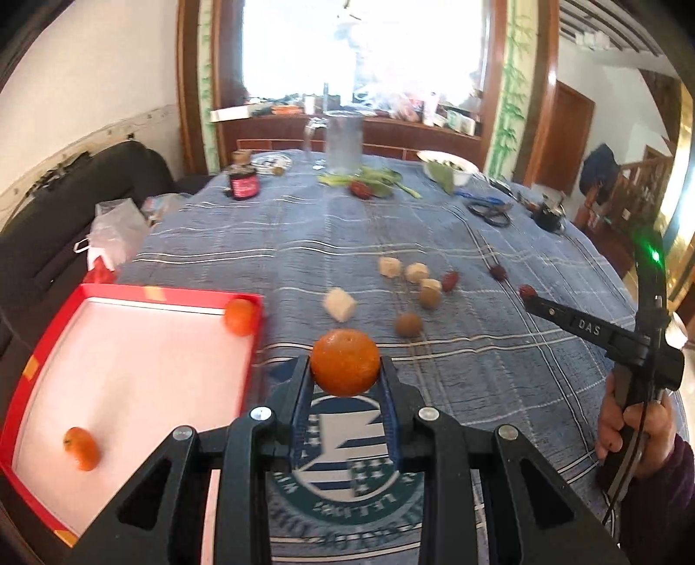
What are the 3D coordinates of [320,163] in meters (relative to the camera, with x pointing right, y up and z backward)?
(-0.052, 0.271, -0.509)

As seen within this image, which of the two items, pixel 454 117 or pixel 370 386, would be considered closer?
pixel 370 386

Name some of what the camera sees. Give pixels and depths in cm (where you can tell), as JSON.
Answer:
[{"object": "round orange tangerine", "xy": [345, 363], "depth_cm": 10.6}, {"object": "shallow red cardboard box", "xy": [243, 348]}, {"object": "counter", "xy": [435, 244], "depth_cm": 36.1}]

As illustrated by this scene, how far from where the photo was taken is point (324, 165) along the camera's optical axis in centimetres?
51.3

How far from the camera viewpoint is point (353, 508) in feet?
0.436

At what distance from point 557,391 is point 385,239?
0.287 m

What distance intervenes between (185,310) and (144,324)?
0.166 ft

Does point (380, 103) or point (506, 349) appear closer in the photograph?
point (506, 349)

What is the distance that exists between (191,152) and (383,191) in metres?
1.305

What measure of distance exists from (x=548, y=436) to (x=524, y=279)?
0.743ft

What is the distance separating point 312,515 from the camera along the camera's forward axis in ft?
0.412

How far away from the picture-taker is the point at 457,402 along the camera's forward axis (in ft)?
0.634

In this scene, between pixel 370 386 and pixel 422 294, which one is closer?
pixel 370 386

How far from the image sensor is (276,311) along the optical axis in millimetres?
252

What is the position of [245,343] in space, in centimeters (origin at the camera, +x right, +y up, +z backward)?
(-8.8, -4.3, -22.2)

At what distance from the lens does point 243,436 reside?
0.063 meters

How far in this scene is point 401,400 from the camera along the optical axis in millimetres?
83

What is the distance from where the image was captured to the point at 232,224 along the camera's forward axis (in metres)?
0.375
